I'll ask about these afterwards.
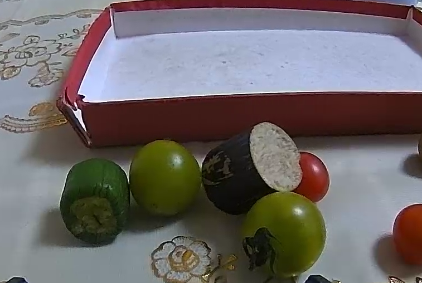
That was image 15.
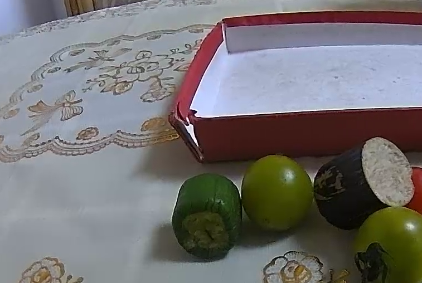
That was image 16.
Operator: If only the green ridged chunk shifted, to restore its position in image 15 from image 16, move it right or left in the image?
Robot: Left
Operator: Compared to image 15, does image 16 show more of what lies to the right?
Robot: No
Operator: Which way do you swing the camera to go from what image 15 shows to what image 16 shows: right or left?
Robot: Left
